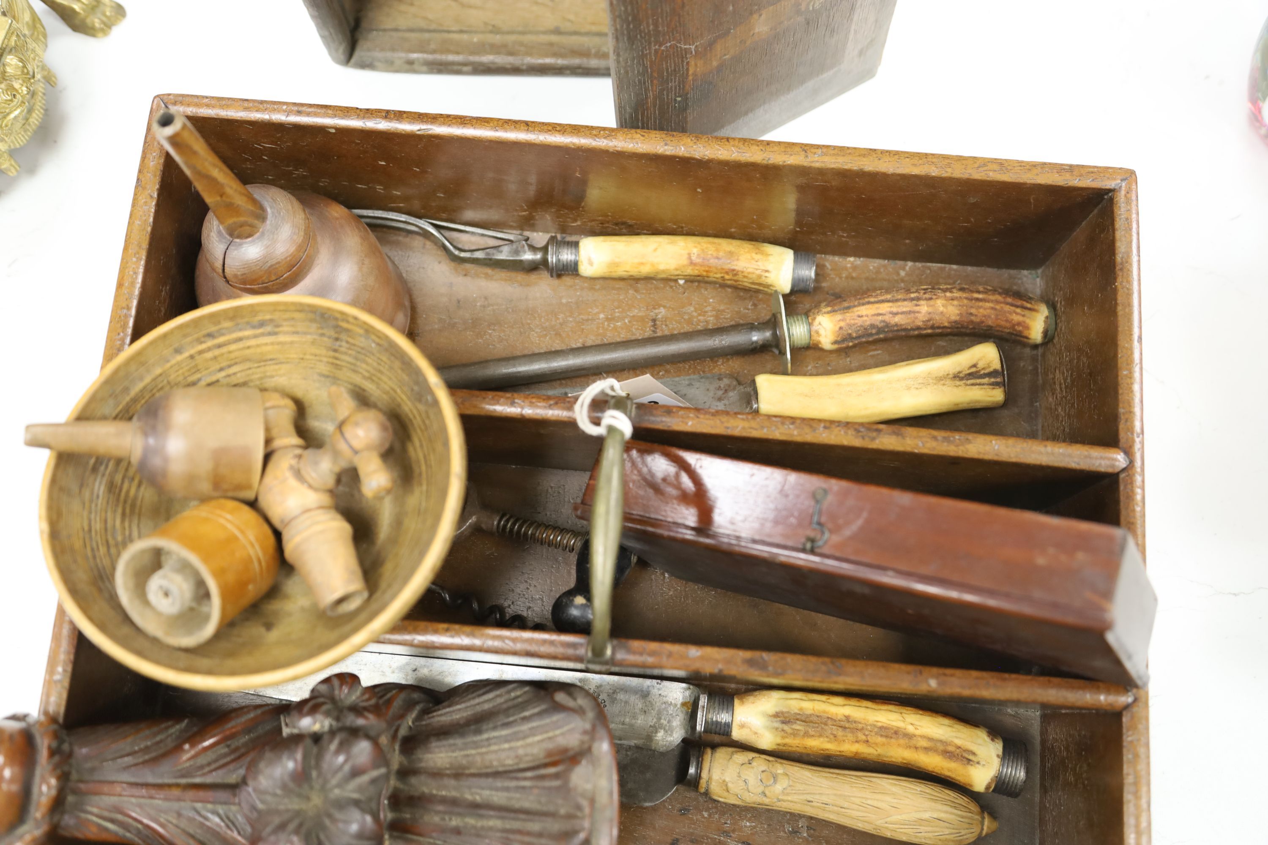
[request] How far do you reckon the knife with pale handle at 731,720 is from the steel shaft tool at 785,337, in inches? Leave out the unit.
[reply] 7
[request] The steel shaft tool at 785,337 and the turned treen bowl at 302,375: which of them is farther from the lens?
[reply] steel shaft tool
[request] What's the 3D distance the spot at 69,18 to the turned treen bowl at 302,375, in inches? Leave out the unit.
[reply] 13
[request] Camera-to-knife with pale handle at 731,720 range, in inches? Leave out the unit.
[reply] 21
